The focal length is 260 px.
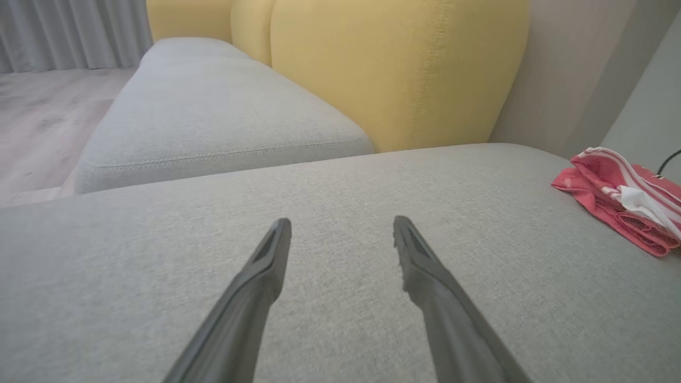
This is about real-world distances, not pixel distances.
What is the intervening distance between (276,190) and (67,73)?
3465mm

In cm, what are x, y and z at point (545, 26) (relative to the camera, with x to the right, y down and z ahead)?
(45.7, -39.4, 55.2)

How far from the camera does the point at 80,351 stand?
127mm

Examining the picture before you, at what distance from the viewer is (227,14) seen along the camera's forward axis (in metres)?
2.130

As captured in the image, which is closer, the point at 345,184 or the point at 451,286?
the point at 451,286

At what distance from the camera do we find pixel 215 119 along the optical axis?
49.4 centimetres

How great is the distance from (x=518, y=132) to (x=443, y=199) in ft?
1.743

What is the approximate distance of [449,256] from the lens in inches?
8.19

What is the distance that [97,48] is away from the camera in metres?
2.487

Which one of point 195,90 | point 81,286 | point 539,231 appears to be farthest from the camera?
point 195,90

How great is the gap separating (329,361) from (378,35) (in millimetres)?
649

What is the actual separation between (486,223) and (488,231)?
0.046ft

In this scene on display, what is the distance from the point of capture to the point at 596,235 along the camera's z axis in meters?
0.261

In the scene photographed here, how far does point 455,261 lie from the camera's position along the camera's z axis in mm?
204

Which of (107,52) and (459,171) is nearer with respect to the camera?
(459,171)

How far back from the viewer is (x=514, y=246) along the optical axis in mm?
228

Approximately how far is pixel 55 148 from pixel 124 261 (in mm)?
1472

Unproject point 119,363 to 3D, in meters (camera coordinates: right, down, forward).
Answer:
(-0.113, 0.082, 0.126)

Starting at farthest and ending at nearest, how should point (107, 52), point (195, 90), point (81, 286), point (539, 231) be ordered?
1. point (107, 52)
2. point (195, 90)
3. point (539, 231)
4. point (81, 286)

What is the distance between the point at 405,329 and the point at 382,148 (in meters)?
0.534

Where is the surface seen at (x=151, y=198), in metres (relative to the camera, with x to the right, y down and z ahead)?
(-0.190, -0.005, 0.256)

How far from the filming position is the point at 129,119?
1.549 feet

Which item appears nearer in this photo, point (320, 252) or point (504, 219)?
point (320, 252)
